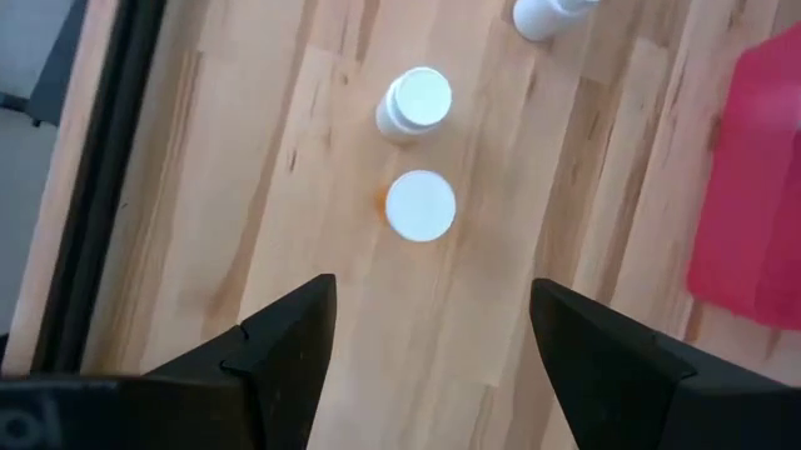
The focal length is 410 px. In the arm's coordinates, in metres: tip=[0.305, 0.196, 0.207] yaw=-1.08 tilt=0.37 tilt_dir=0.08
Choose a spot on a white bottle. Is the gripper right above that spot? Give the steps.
White bottle: at (413, 108)
Going straight down, the gripper lands at: (377, 249)
Error right in the image ≈ 0.016 m
Error up in the image ≈ 0.090 m
Image right, in the arm's axes = (cos(yaw), sin(yaw)) = (cos(-1.08), sin(-1.08)) = (0.471, -0.882)
Image up, in the arm's axes = (-sin(yaw), cos(yaw)) = (0.882, 0.471)
Move = error right × image right + error up × image up = 0.016 × (0.471, -0.882) + 0.090 × (0.882, 0.471) = (0.087, 0.028) m
New position = tip + move = (0.305, 0.196) + (0.087, 0.028) = (0.392, 0.224) m
Length of the move = √(0.087² + 0.028²) = 0.091 m
Lined up (within 0.02 m)? 0.091 ≥ 0.02, so no
